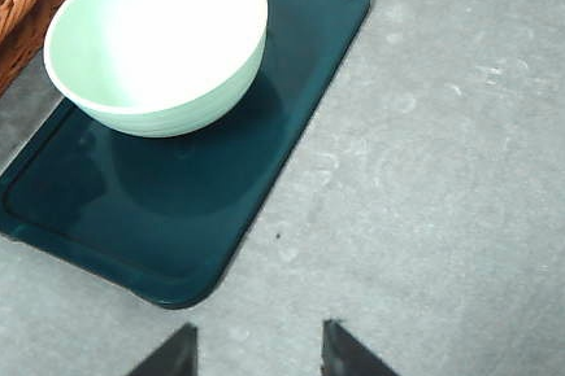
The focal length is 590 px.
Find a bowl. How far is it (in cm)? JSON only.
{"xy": [156, 43], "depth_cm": 39.1}
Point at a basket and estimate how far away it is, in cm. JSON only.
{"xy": [11, 17], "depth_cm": 37.2}
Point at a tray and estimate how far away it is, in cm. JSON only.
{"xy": [152, 214], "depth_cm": 34.4}
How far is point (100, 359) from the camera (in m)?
0.308
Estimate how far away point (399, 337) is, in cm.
29.0
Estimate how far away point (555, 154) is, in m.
0.328
